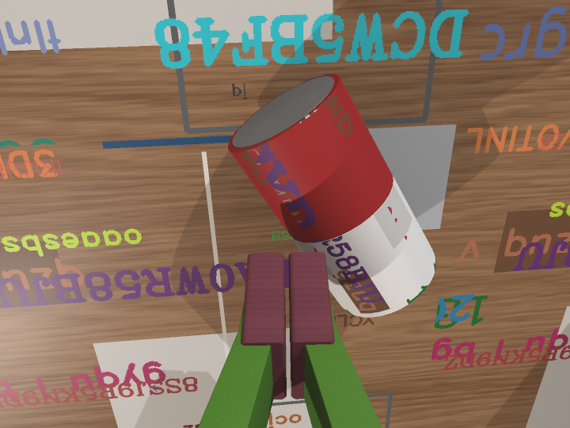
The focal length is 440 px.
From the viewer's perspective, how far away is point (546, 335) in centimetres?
17.9

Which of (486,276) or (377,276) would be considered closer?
(377,276)

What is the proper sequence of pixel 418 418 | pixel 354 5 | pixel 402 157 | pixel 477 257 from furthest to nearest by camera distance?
pixel 418 418 → pixel 477 257 → pixel 402 157 → pixel 354 5

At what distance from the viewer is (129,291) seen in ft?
0.498

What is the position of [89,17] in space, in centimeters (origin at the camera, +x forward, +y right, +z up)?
(11.2, -5.0, 5.0)

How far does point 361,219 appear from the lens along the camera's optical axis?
0.357 ft

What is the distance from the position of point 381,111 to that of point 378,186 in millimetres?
32

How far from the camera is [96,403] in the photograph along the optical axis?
174mm

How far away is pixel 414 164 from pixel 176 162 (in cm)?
7.3

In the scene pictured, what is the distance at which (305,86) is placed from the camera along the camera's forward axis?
0.116m

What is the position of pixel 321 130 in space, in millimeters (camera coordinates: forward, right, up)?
(98, 8, 19)

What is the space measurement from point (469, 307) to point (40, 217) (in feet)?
0.503

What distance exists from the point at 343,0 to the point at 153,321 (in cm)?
12.1

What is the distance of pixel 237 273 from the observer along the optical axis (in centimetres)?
15.2

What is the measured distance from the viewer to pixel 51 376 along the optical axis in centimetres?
16.6

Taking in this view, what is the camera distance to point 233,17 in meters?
0.115

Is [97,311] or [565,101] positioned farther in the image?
[97,311]

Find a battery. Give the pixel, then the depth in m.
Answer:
[336,195], 0.105 m
